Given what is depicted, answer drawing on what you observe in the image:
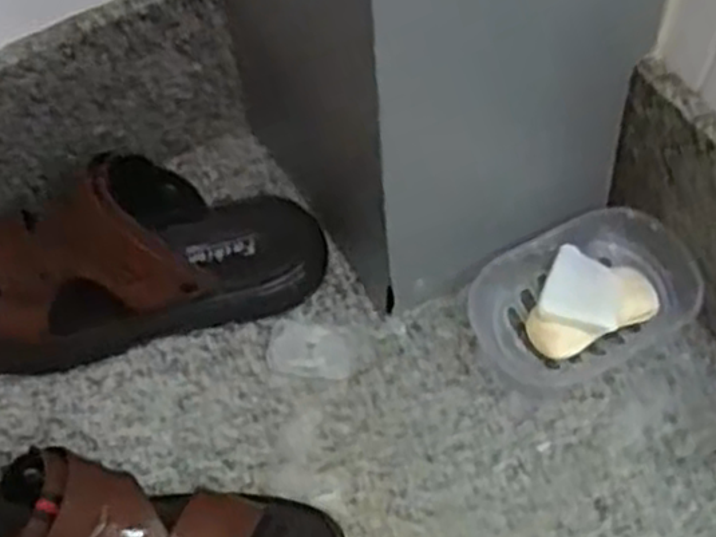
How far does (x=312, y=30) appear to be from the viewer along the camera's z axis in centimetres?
82.0

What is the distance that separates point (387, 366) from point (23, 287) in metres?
0.251

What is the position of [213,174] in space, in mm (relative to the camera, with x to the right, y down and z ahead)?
(-115, -75, 770)

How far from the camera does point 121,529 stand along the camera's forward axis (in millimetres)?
528

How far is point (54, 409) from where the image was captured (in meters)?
0.647

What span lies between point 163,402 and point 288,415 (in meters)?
0.085

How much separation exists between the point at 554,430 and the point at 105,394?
0.304 meters

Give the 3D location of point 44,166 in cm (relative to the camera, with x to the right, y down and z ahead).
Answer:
(-22.6, -7.3, 69.6)

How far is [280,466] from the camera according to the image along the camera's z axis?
0.622 metres

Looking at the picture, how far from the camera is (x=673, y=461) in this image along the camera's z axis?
0.614 meters

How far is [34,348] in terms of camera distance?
0.662 m

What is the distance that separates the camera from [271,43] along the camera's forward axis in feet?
2.712

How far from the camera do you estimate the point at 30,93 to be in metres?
0.641

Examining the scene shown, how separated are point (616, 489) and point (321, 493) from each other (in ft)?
0.618

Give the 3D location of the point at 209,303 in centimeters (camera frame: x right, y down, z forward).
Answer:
(-10.2, 2.4, 66.0)

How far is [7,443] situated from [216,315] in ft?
0.533

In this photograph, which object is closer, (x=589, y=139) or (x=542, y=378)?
(x=542, y=378)

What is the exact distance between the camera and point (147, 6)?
64.9 centimetres

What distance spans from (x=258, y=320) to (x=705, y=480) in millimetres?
316

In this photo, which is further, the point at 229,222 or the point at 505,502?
the point at 229,222

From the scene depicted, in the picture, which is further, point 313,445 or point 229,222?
point 229,222
